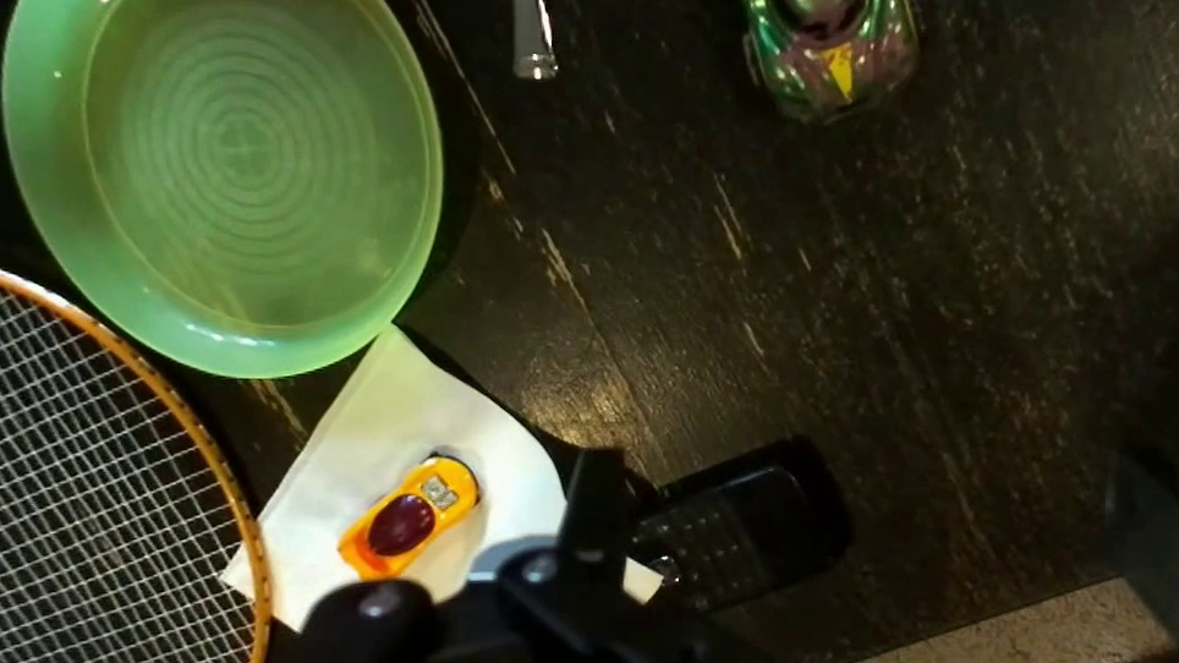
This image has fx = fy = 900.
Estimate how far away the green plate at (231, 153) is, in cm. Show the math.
Real size ≈ 18.3 cm
Opposite edges: (7, 152), (442, 152)
Apparent size = 442 − 7 = 435 px
Depth = focal length × real size ÷ apparent size = 900 × 18.3 ÷ 435 = 37.9 cm
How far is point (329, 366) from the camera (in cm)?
40.0
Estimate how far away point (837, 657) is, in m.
0.398
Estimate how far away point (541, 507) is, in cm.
40.0
